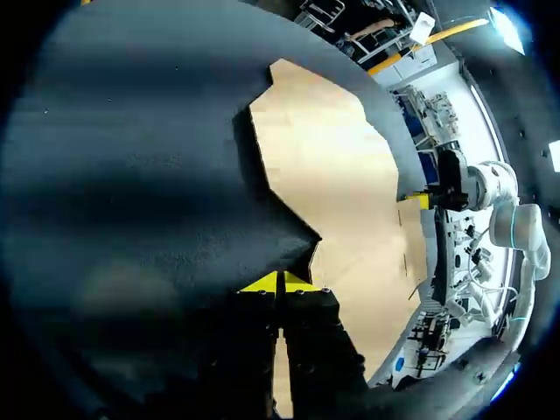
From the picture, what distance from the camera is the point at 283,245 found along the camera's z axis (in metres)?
0.115

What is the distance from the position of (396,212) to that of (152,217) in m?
0.286

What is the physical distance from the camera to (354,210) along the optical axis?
0.538 feet

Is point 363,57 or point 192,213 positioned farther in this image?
point 363,57

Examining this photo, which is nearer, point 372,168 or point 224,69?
point 224,69

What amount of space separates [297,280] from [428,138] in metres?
4.478

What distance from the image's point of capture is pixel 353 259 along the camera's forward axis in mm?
151

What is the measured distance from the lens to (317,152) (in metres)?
0.147

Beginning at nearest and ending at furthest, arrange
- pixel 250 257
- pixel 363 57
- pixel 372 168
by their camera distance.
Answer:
pixel 250 257 → pixel 372 168 → pixel 363 57

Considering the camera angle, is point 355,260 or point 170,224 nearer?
point 170,224

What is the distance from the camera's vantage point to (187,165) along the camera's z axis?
0.090m

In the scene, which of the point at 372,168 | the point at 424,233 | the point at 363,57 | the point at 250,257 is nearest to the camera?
the point at 250,257

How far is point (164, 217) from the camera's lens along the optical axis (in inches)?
3.07

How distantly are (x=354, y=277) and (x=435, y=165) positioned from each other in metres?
4.418

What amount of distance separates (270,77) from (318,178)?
0.353 ft

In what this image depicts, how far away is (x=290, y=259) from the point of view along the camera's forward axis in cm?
11.6

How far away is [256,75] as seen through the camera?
13.5 cm

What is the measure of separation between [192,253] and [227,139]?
7.0 cm

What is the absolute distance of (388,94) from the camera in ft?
1.736

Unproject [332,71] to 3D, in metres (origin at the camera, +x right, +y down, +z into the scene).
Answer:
(0.084, -0.222, 0.240)

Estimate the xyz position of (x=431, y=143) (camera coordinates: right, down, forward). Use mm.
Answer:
(3254, -1331, 2856)

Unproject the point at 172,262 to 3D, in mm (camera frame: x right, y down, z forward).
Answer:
(-53, 28, 76)

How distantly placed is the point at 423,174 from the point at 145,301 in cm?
74.9
